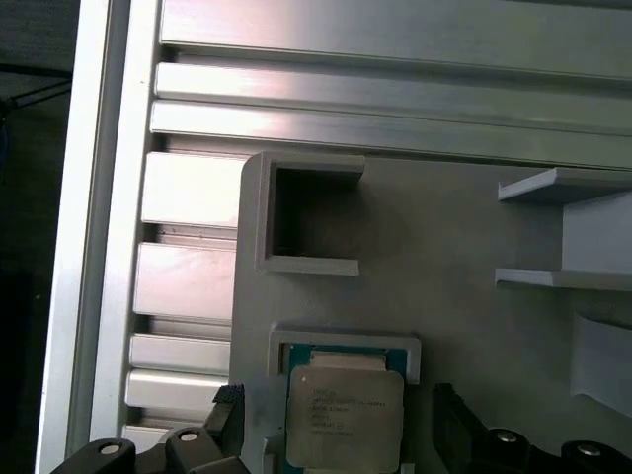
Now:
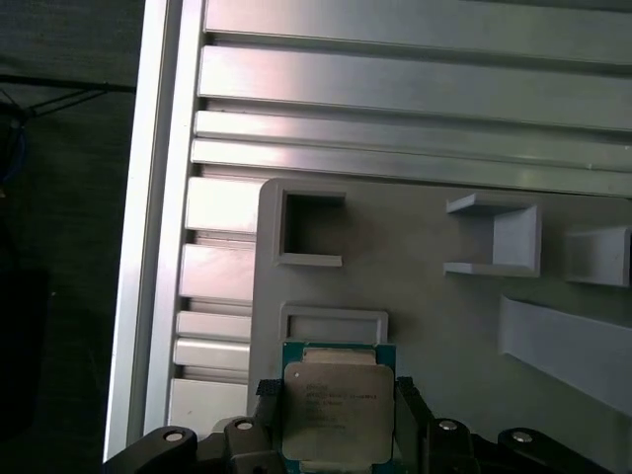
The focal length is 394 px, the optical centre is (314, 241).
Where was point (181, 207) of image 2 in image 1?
[137, 193]
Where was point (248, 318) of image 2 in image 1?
[226, 343]
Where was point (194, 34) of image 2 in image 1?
out of view
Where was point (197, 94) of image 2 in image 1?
[159, 40]
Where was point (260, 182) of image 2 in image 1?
[243, 158]
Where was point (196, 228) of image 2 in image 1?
[157, 221]
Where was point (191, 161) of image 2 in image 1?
[150, 130]
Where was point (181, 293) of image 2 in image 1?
[136, 309]
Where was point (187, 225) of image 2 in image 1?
[144, 217]
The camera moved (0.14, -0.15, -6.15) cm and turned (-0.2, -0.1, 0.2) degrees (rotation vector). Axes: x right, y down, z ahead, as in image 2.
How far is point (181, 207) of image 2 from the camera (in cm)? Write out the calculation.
Match in image 1: (137, 193)
Lens distortion: small
With the camera's turn undone = (137, 193) rotated by (0.2, 0.1, -0.2) degrees = (138, 192)
Parallax in x = 138 - 181 = -43 px
Pixels from centre = 138 - 314 = -176 px
Depth = (focal length × move right - pixels from centre × move ahead) / parallax = (394 × 0.14 - (-176) × (-6.15)) / (-43) = (55.16 - 1082.4) / (-43) = -1027.24 / (-43) = 23.9 cm
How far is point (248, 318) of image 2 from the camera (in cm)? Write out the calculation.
Match in image 1: (226, 343)
Lens distortion: small
With the camera's turn undone = (226, 343) rotated by (0.2, 0.1, -0.2) degrees = (227, 342)
Parallax in y = 342 - 318 = 24 px
Pixels from centre = 342 - 241 = 101 px
Depth = (focal length × move down - pixels from centre × move ahead) / parallax = (394 × (-0.15) - 101 × (-6.15)) / 24 = (-59.1 - (-621.15)) / 24 = 562.05 / 24 = 23.4 cm
